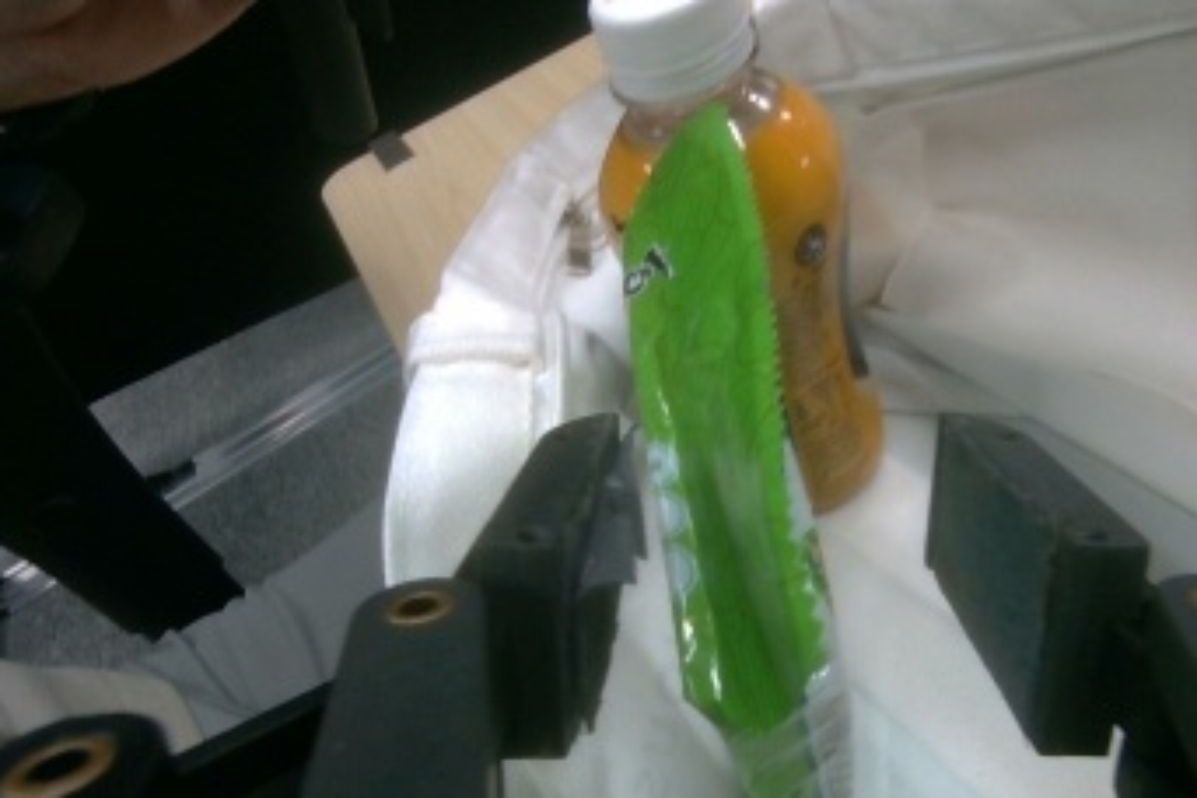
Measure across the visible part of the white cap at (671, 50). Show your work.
Physical size ≈ 2.9 cm
Opposite edges: (603, 50), (750, 50)
Size in pixels = 750 − 603 = 147 px
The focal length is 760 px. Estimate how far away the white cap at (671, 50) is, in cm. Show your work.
Distance = focal length × physical size / size in pixels = 760 × 2.9 / 147 = 15.0 cm
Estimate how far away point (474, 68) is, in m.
1.164
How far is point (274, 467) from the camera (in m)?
1.354
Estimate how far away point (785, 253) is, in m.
0.171
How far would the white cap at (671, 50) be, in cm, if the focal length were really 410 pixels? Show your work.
Distance = focal length × physical size / size in pixels = 410 × 2.9 / 147 = 8.1 cm
